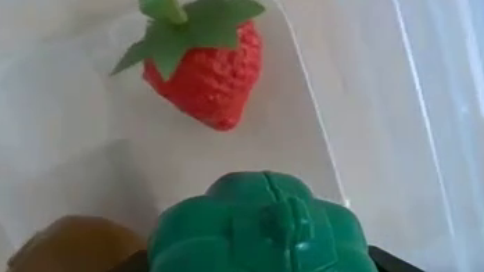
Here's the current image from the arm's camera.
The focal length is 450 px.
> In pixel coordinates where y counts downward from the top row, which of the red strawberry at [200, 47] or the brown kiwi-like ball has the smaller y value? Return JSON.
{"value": "the red strawberry"}
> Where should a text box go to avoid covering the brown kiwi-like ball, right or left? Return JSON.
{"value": "right"}
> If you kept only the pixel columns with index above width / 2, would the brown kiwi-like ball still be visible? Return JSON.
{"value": "no"}
